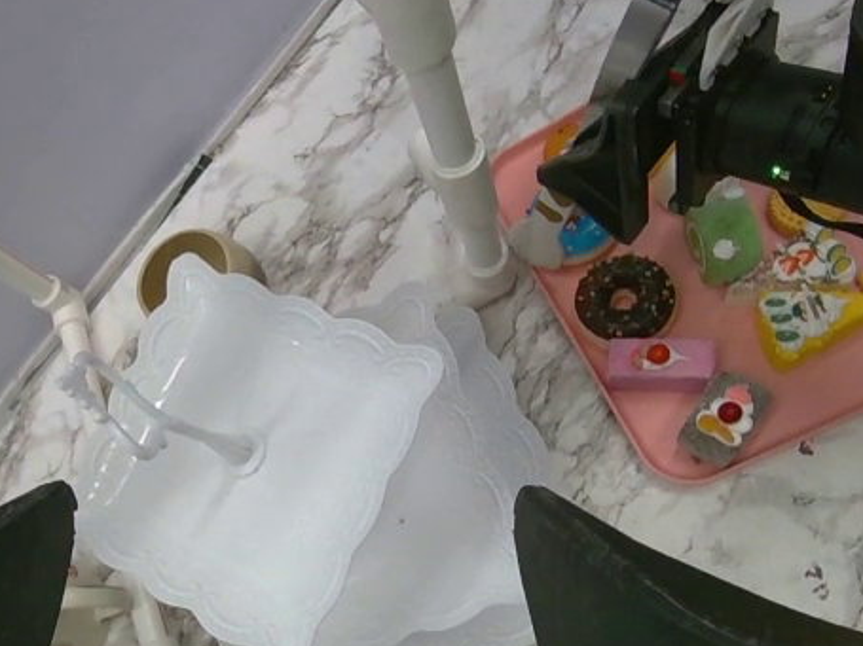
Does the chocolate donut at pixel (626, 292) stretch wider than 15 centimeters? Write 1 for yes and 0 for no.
0
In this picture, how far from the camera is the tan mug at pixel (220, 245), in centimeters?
Its depth is about 59.0 centimeters.
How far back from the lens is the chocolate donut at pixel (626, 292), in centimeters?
Around 53.0 centimeters.
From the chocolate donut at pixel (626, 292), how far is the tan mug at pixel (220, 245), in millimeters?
approx 308 millimeters
